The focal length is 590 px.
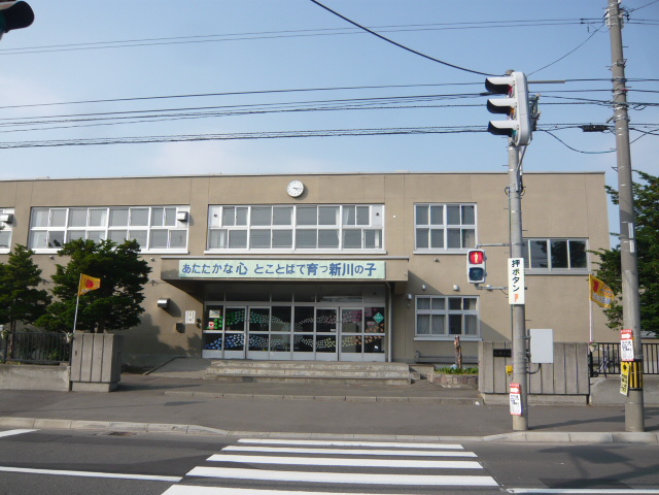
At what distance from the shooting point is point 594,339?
22781 mm

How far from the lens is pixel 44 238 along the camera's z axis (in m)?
26.2

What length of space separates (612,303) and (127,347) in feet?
62.0

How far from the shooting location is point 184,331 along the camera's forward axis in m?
24.4

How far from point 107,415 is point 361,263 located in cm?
1108

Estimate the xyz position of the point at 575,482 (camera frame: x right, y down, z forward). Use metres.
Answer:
(3.27, 3.12, 7.79)

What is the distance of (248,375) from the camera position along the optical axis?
65.5 feet

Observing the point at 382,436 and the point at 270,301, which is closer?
the point at 382,436

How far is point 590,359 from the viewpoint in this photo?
50.7 feet

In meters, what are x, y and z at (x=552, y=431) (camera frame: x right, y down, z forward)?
(4.33, 3.57, 11.37)

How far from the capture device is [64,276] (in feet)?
68.8

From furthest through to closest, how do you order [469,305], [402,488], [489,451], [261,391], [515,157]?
1. [469,305]
2. [261,391]
3. [515,157]
4. [489,451]
5. [402,488]

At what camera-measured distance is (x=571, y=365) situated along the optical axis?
48.3 feet

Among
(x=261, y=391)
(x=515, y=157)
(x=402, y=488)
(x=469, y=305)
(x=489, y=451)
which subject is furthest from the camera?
(x=469, y=305)

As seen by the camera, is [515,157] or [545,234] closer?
[515,157]

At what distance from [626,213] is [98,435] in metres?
11.3

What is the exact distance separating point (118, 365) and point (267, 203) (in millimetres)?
10247

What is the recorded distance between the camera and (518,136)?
9.22 m

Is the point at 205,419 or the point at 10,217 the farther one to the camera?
the point at 10,217

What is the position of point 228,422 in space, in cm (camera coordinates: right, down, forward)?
(-215, 370, 1240)

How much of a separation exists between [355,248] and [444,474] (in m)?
16.3

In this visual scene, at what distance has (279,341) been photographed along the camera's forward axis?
79.3 ft

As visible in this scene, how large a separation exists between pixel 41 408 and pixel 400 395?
8.95m
